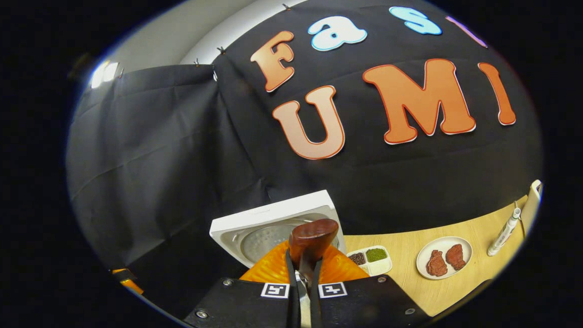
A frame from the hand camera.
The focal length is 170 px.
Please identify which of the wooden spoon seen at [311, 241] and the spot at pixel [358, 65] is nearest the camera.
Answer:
That would be the wooden spoon seen at [311, 241].
